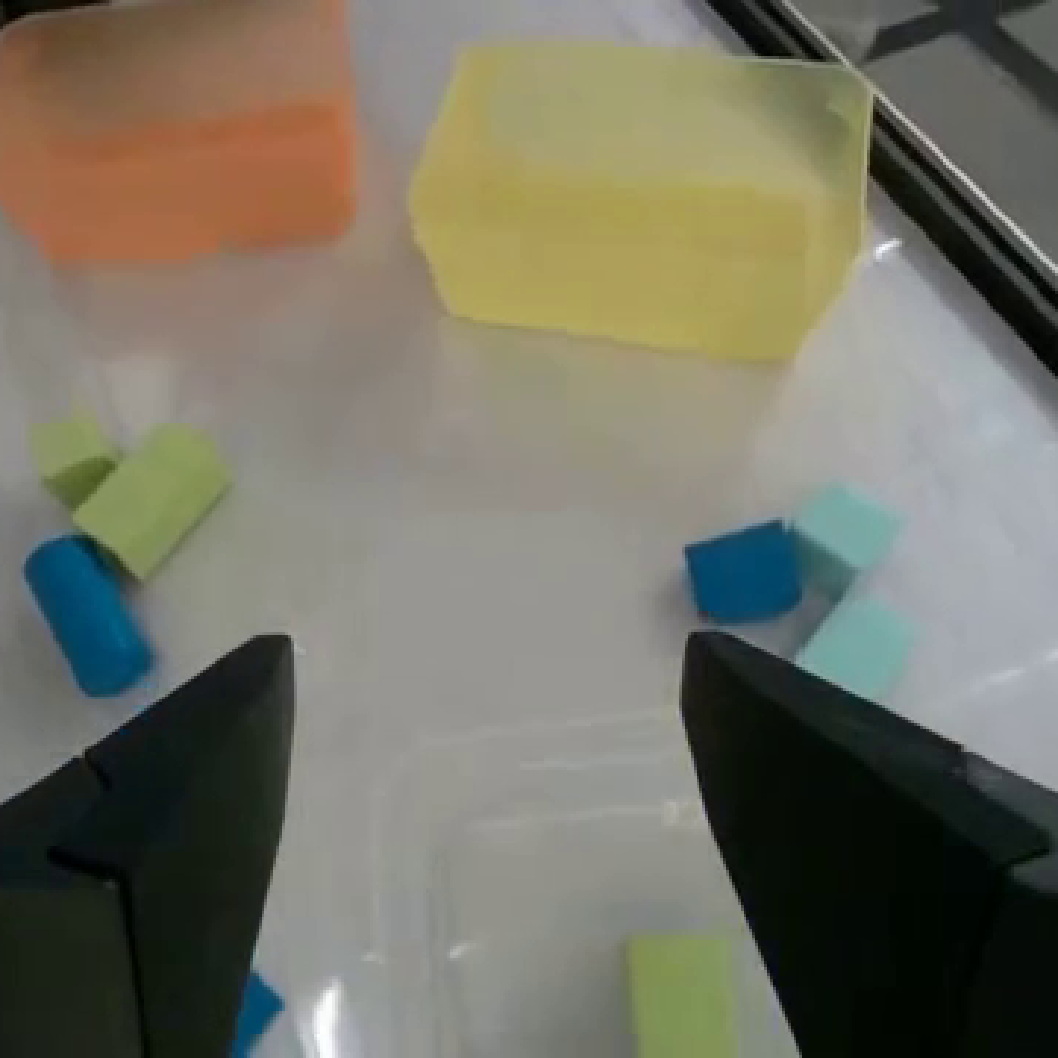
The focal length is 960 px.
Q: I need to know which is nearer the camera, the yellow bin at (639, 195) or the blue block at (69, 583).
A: the blue block
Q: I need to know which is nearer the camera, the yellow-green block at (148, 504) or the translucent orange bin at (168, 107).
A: the yellow-green block
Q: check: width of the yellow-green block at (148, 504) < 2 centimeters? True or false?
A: false
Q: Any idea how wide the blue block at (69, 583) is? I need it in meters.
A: around 0.028 meters
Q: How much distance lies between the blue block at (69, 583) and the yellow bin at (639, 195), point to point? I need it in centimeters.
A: around 32.8 centimeters
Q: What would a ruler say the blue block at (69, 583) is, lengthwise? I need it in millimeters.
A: around 69 millimeters
